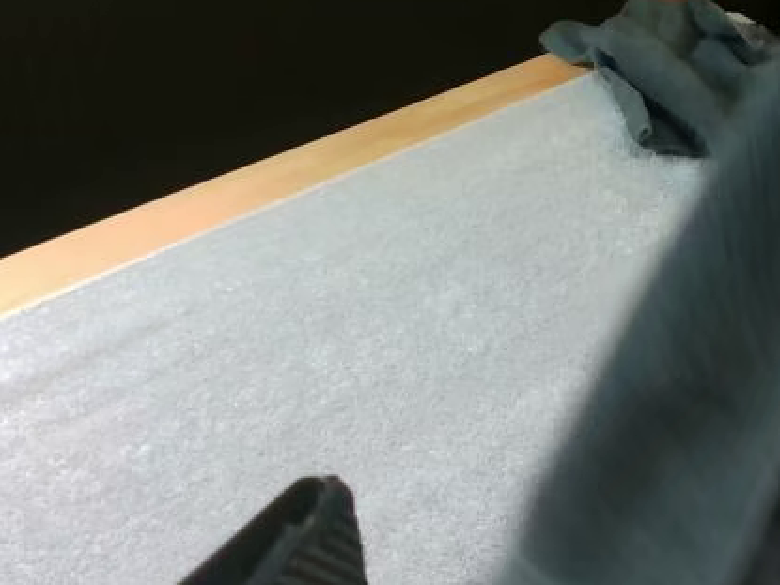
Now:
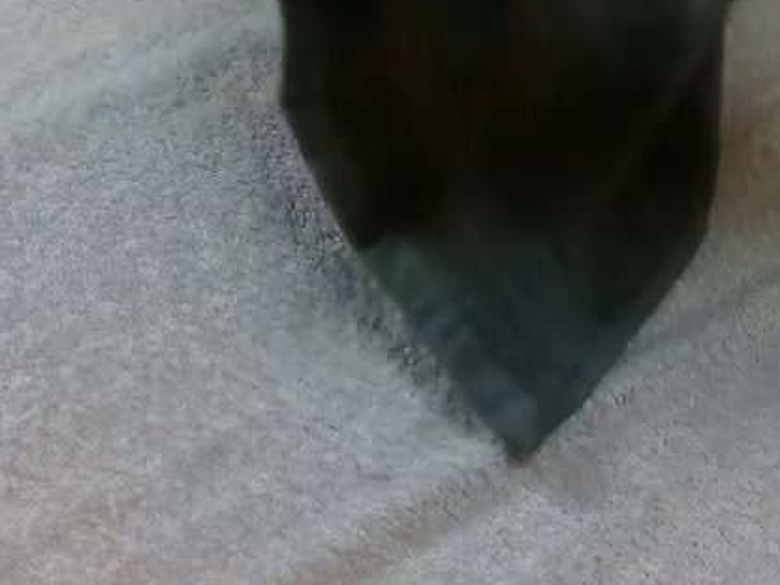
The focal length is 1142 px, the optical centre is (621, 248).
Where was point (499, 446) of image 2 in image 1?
out of view
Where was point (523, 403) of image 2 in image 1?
out of view
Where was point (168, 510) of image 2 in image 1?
out of view
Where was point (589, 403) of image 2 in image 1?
out of view
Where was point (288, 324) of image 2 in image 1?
out of view
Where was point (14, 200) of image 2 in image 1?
out of view
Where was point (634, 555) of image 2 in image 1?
out of view
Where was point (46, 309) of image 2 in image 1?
out of view
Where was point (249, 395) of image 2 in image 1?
out of view
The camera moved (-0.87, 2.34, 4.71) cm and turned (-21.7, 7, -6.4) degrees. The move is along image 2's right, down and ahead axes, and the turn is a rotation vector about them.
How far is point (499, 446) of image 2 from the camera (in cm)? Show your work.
Match in image 1: out of view, so can't triangulate
Estimated depth ≈ 40.3 cm
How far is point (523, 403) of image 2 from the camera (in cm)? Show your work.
Match in image 1: out of view, so can't triangulate
Estimated depth ≈ 41.4 cm
